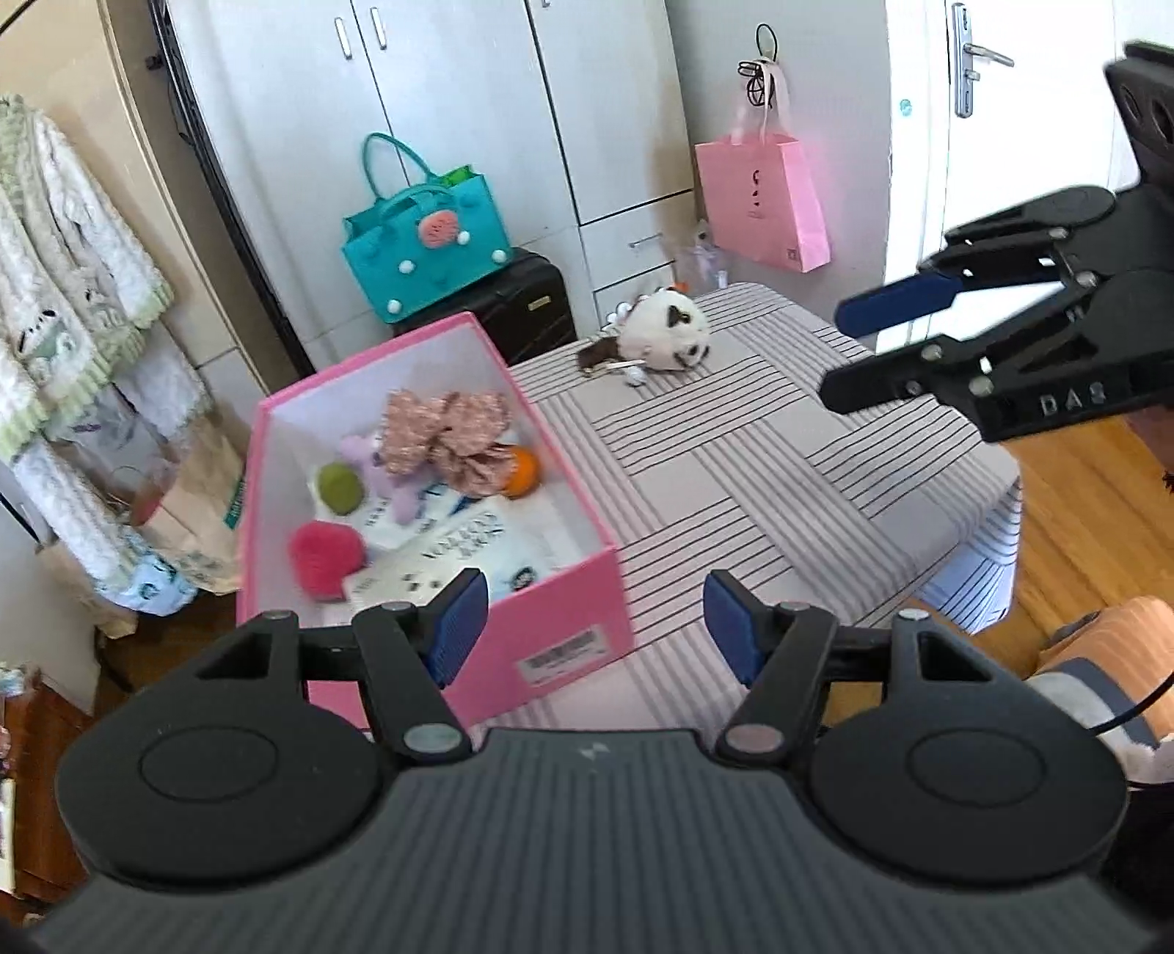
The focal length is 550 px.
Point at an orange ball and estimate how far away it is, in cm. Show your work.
Position in the image: (523, 478)
Endpoints: (518, 497), (527, 448)
Apparent size = sqrt((527 - 518)^2 + (497 - 448)^2) = 50 px
Actual size: about 3.8 cm
Distance from the camera = focal length * actual size / apparent size = 550 * 3.8 / 50 = 41.8 cm
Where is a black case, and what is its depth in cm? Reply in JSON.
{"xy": [519, 303], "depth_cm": 105.5}
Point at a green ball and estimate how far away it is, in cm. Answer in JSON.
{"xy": [340, 488], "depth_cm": 43.5}
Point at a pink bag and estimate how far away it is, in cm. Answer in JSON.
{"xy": [764, 210], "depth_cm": 99.7}
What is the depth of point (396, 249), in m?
0.914
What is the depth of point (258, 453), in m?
0.367
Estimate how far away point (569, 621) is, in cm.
26.5
